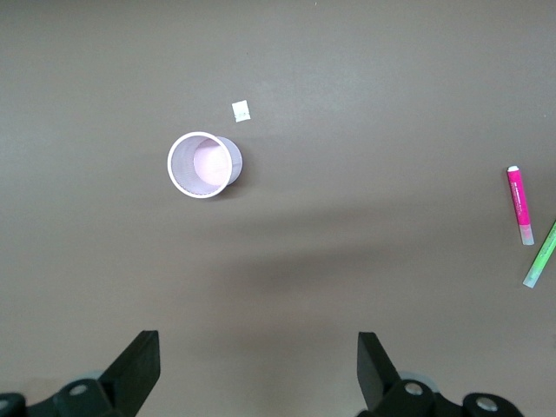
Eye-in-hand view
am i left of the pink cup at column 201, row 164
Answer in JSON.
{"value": false}
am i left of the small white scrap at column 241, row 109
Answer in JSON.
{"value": false}
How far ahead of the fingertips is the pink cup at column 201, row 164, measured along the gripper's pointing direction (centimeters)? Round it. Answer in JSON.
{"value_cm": 40}
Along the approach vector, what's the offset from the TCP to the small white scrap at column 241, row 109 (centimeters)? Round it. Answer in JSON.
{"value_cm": 39}
